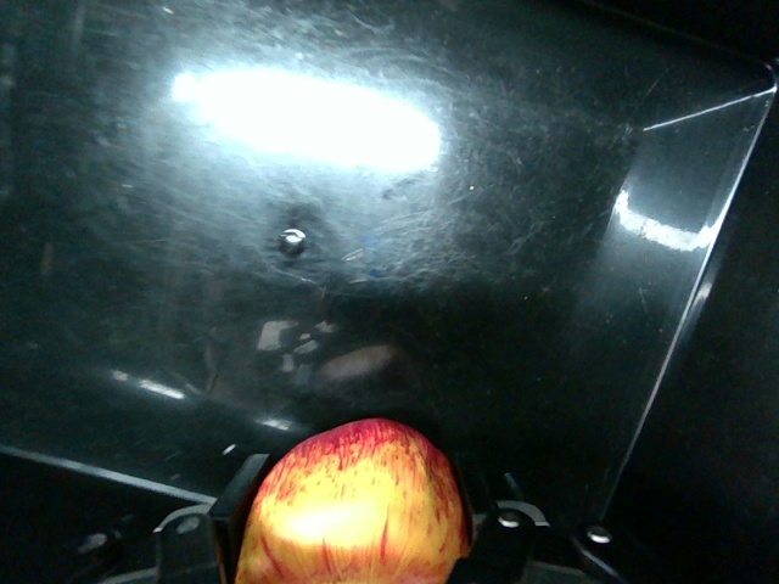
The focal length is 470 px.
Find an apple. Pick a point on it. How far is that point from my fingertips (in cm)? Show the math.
Where the fingertips would meet: at (363, 475), depth ≈ 16.4 cm
Apple: at (360, 504), depth ≈ 11.4 cm
Forward = object depth - fingertip depth = 11.4 - 16.4 = -5.0 cm
Right of the fingertips ≈ 0.2 cm
Down from the fingertips ≈ -1.2 cm
Distance = √(forward² + right² + down²) = √((-5.0)² + 0.2² + (-1.2)²) = 5.1 cm
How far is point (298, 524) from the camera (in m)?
0.112
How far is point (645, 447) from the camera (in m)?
0.179
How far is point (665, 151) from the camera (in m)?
0.163
